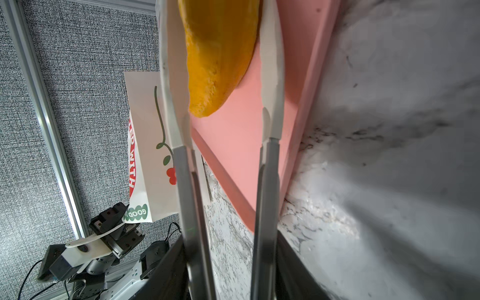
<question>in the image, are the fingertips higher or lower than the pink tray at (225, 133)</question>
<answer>Lower</answer>
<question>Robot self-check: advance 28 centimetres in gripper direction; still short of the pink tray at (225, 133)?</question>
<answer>No</answer>
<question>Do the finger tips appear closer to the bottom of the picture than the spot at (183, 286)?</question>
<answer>No</answer>
